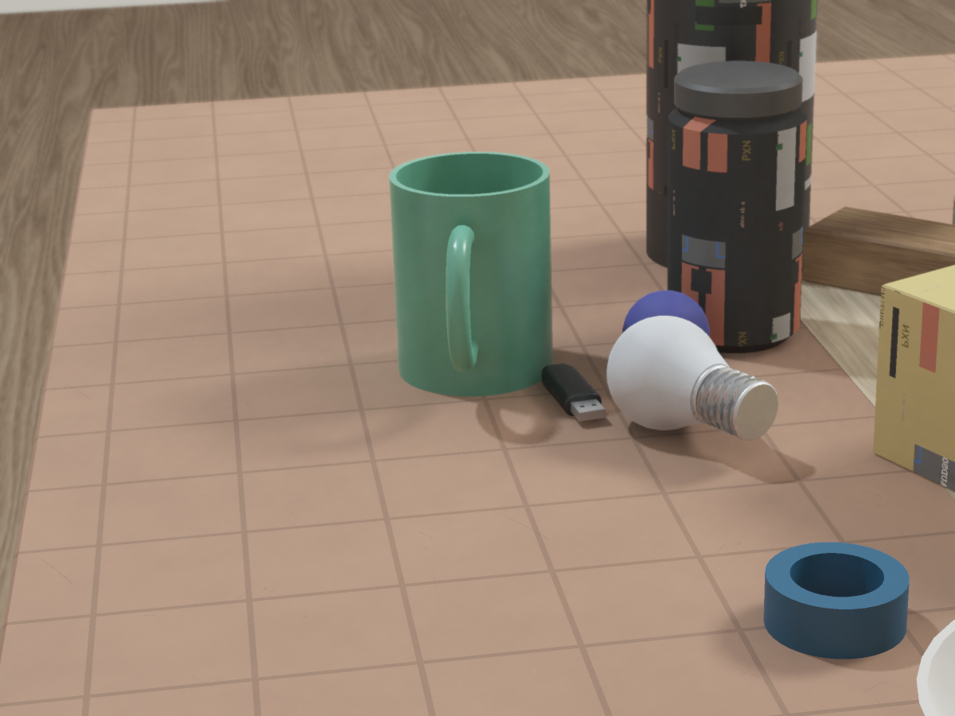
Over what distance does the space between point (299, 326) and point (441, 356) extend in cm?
12.0

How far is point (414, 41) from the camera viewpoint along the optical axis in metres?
4.60

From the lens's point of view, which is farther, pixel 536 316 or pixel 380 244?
pixel 380 244

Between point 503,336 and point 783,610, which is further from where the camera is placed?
point 503,336

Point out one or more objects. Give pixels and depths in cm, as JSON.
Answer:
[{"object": "bulb", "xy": [685, 381], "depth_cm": 78.8}]

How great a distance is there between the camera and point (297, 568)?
0.71 meters

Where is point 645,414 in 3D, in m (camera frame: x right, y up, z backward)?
(0.071, -0.024, -0.803)

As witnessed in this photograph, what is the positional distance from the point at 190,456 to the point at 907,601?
1.035 feet

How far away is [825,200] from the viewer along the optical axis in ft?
3.69

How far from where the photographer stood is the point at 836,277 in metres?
0.98

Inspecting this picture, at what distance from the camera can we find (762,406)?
77.7 cm

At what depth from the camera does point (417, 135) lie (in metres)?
1.29

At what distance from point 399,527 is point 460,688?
0.12 m

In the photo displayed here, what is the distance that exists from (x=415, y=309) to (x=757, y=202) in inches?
6.43

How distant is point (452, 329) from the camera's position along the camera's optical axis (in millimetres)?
814

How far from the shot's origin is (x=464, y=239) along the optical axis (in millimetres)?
816

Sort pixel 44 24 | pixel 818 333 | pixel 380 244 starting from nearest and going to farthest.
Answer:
pixel 818 333 < pixel 380 244 < pixel 44 24

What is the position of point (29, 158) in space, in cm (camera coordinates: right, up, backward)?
(-86.9, 38.7, -371.2)
